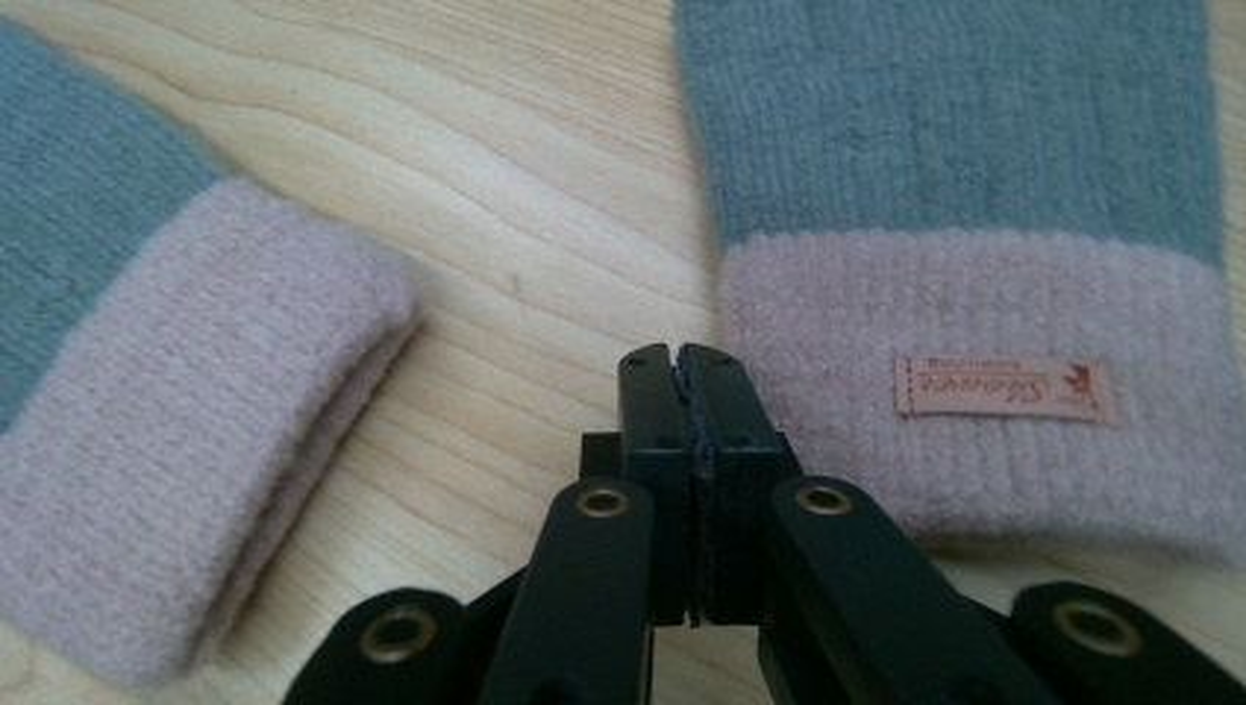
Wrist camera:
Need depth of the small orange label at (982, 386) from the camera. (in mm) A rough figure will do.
111 mm

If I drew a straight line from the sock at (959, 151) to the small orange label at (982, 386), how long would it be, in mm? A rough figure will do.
49 mm

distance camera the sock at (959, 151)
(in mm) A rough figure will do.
128 mm

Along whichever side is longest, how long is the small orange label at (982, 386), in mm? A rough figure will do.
37 mm

